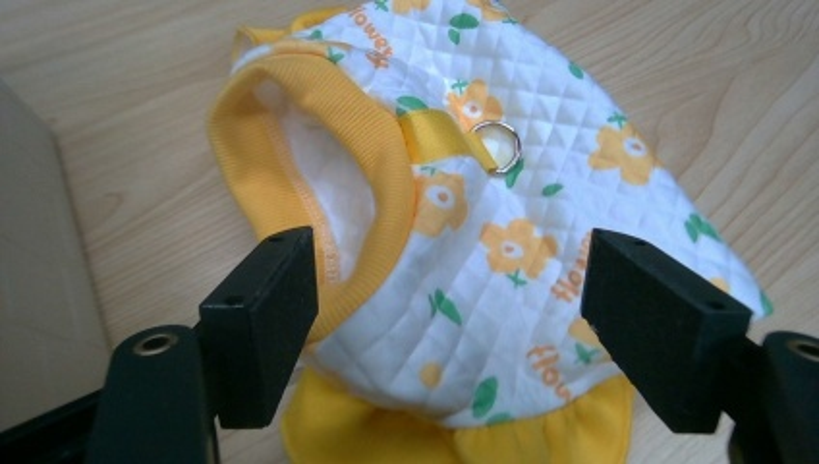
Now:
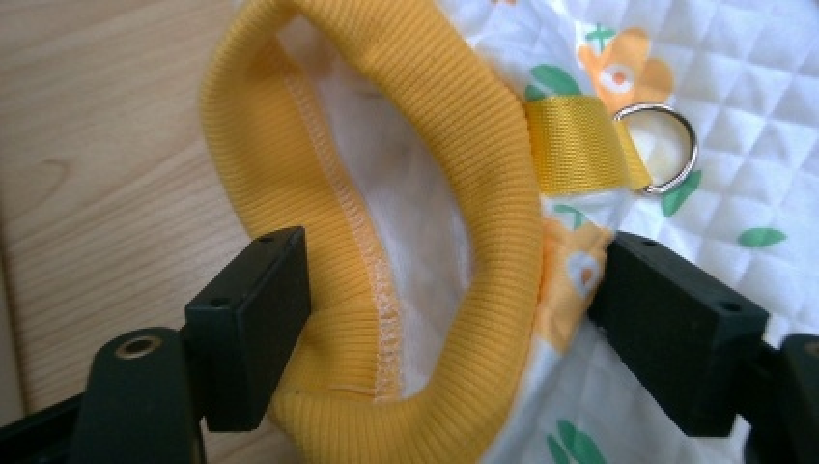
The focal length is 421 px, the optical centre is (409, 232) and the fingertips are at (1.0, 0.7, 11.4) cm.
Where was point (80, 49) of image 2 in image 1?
[124, 123]
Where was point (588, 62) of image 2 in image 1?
[453, 101]
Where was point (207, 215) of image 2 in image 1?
[216, 217]
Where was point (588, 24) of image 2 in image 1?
[452, 79]
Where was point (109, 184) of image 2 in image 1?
[149, 204]
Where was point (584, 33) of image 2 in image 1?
[450, 85]
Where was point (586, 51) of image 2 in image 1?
[452, 95]
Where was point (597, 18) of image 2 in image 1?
[457, 75]
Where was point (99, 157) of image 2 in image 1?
[141, 189]
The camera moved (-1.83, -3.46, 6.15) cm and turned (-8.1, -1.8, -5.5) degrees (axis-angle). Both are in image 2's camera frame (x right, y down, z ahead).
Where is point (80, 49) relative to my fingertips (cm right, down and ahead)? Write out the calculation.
Match in image 1: (124, 123)
Lens distortion: small
Corrected for the turn = (124, 123) rotated by (8.1, 1.8, 5.5) degrees = (143, 32)
Parallax in x = 143 - 80 = 63 px
Pixels from centre = 143 - 409 = -266 px
Depth = (focal length * move right - pixels from centre * move ahead) / parallax = (421 * (-1.83) - (-266) * 6.15) / 63 = (-770.43 - (-1635.9)) / 63 = 865.47 / 63 = 13.7 cm
Right of the camera ≈ -10.8 cm
Down from the camera ≈ -6.1 cm
From the fingertips = (right, down, depth) - fingertips = (-10.8, -6.1, 13.7) - (1.0, 0.7, 11.4) = (-11.8, -6.8, 2.3) cm
Between the fingers? no
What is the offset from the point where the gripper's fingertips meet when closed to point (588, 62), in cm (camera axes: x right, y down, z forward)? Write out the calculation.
Match in image 1: (453, 101)
Lens distortion: small
Corrected for the turn = (453, 101) rotated by (8.1, 1.8, 5.5) degrees = (485, 37)
Parallax in x = 485 - 588 = -103 px
Pixels from centre = 485 - 409 = 76 px
Depth = (focal length * move right - pixels from centre * move ahead) / parallax = (421 * (-1.83) - 76 * 6.15) / (-103) = (-770.43 - 467.4) / (-103) = -1237.83 / (-103) = 12.0 cm
Right of the camera = (x - centre x) * depth / focal length = (588 - 409) * 12.0 / 421 = 5.1 cm
Down from the camera = (y - centre y) * depth / focal length = (62 - 232) * 12.0 / 421 = -4.8 cm
From the fingertips = (right, down, depth) - fingertips = (5.1, -4.8, 12.0) - (1.0, 0.7, 11.4) = (4.1, -5.5, 0.6) cm
Between the fingers? no
